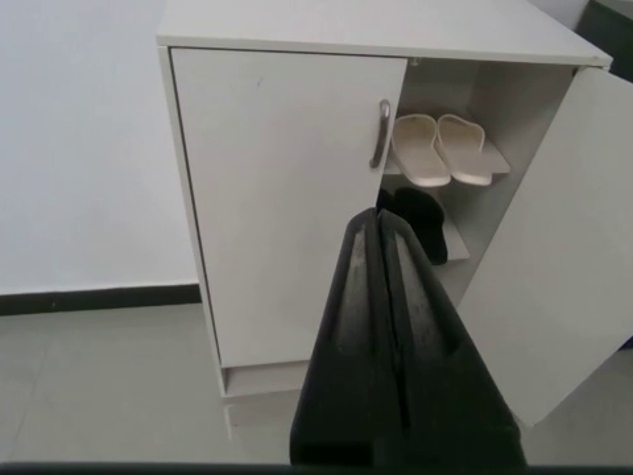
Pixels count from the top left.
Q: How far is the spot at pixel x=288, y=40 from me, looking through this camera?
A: 0.30 metres.
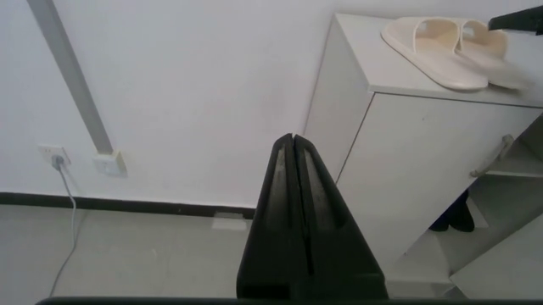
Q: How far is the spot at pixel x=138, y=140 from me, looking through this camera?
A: 0.56 metres.
